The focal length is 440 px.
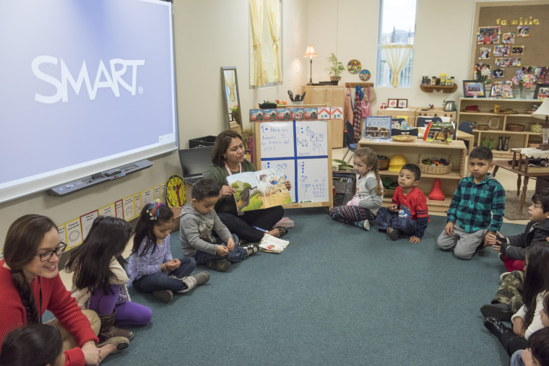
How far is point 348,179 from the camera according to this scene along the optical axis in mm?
5039

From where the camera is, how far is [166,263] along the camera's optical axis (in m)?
3.02

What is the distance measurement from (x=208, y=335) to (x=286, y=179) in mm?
2277

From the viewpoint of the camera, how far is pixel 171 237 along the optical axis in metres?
4.23

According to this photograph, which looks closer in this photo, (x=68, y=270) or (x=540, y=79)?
(x=68, y=270)

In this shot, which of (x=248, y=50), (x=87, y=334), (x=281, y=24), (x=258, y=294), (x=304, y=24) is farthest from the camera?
(x=304, y=24)

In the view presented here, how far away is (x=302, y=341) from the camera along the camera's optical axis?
102 inches

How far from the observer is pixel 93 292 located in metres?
2.45

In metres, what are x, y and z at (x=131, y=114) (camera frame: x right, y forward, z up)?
(-1.31, 4.00, 0.62)

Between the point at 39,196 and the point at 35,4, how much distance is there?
1315 mm

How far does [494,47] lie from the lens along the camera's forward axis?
8.52 m

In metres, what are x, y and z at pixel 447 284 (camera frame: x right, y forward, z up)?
(1.29, 3.29, -0.76)

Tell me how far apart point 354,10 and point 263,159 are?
6.18m

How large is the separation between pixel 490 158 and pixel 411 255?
104 centimetres

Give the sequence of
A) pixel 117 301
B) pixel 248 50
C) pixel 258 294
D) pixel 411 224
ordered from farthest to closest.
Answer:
pixel 248 50 > pixel 411 224 > pixel 258 294 > pixel 117 301

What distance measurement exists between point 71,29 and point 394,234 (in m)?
3.20

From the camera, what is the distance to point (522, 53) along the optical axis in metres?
8.31

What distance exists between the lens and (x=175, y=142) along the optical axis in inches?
187

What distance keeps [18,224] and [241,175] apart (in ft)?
7.25

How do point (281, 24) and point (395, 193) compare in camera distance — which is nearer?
point (395, 193)

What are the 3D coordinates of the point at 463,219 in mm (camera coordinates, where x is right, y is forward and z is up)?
(1644, 3824, -314)

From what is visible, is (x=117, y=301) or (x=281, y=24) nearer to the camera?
(x=117, y=301)

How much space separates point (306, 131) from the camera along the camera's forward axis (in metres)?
4.71
